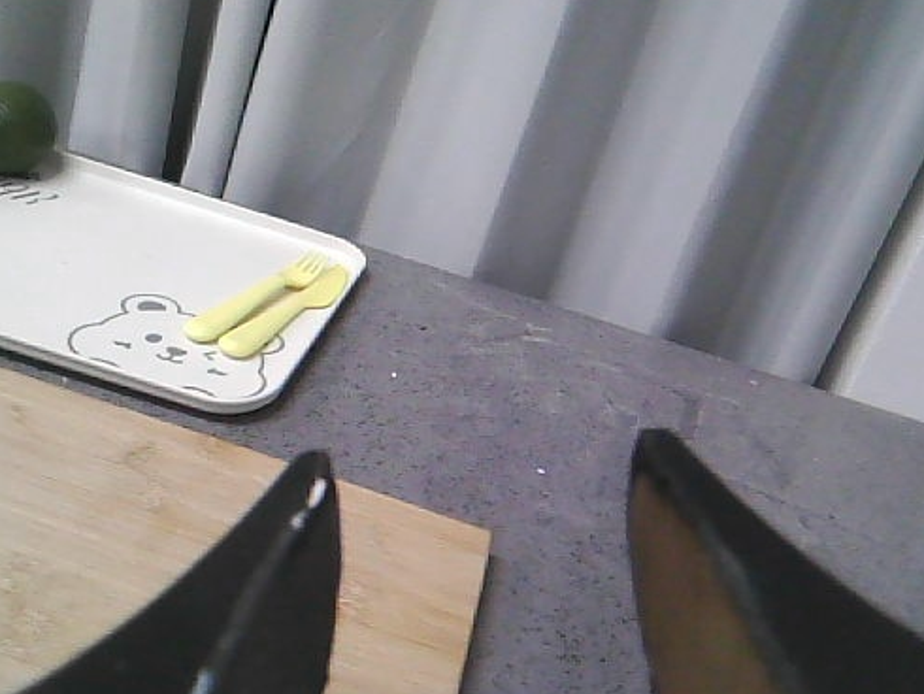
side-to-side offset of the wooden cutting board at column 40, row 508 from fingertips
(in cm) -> Compared with the fingertips, the wooden cutting board at column 40, row 508 sits off to the side by 18.6 cm to the left.
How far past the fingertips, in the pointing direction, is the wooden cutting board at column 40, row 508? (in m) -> The forward distance from the fingertips along the approach axis to the wooden cutting board at column 40, row 508 is 0.230 m.
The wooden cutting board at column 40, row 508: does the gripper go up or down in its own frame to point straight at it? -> To aim directly at the wooden cutting board at column 40, row 508, the end effector must shift, in its own frame, down.
